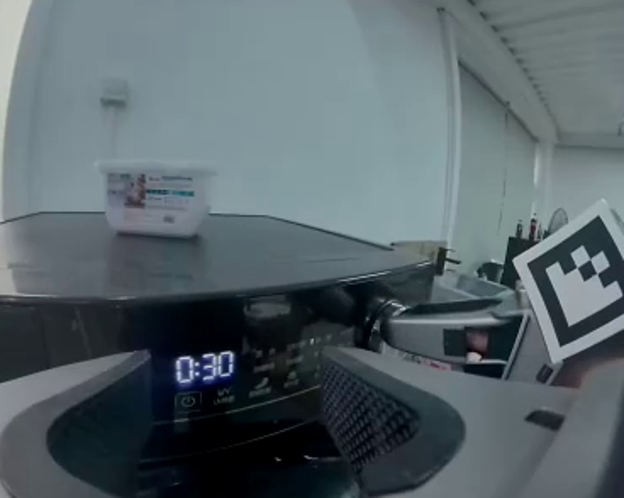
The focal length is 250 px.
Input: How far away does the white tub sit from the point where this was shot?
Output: roughly 0.267 m
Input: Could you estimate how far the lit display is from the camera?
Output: roughly 0.149 m
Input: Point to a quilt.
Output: I can't answer that: there isn't a quilt in the photo.
